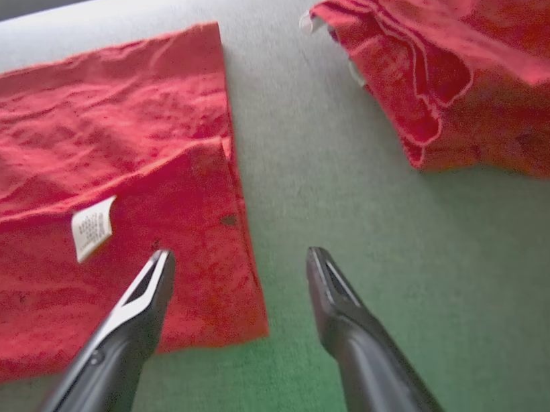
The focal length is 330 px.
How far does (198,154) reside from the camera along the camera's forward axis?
6.45 inches

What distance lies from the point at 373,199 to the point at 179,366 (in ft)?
0.411

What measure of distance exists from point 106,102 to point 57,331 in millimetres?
151

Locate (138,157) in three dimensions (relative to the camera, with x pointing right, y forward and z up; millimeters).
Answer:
(-78, 185, 28)

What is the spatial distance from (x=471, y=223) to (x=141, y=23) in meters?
0.293

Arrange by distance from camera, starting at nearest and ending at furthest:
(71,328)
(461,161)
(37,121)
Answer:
1. (71,328)
2. (461,161)
3. (37,121)

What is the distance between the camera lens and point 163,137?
0.196m

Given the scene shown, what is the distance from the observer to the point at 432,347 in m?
0.144

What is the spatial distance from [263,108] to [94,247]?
130mm

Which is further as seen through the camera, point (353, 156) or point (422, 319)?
point (353, 156)

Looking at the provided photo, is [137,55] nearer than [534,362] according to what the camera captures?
No

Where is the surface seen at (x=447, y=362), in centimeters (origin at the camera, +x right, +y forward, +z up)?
(7.1, 14.1, -6.5)

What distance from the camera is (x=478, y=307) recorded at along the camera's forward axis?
0.496 feet

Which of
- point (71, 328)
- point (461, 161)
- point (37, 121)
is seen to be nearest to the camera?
point (71, 328)

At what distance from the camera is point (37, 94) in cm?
22.5

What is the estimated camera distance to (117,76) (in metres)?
0.230

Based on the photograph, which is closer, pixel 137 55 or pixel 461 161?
pixel 461 161

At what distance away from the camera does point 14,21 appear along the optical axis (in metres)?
0.324

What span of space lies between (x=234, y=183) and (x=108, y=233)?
67 millimetres

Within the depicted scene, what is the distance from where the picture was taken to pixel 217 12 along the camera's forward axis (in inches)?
11.21

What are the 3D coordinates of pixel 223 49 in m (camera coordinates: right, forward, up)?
(-0.039, 0.250, 0.116)

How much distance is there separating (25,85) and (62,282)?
17.3cm

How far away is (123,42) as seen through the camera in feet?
0.873
